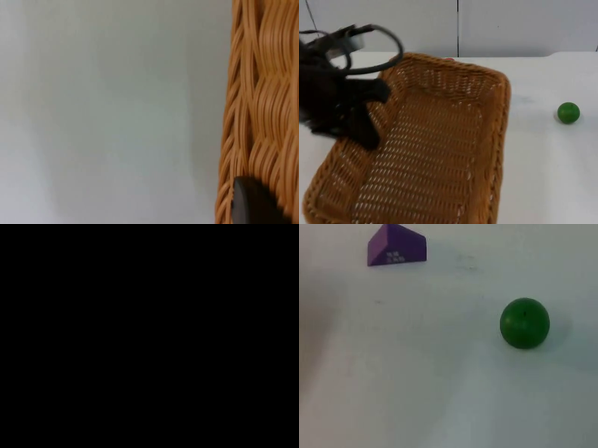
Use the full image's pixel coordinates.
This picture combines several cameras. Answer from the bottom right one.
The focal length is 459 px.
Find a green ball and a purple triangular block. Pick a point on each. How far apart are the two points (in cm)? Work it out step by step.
Green ball: at (524, 323), depth ≈ 38.8 cm
Purple triangular block: at (396, 245), depth ≈ 44.0 cm
Difference in the image plane ≈ 14.7 cm
Depth difference = 44.0 - 38.8 = 5.2 cm
Total distance = √(difference in the image plane² + depth difference²) = √(14.7² + 5.2²) = 15.6 cm
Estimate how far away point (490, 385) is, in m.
0.410
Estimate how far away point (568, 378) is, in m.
0.408
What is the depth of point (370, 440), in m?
0.397
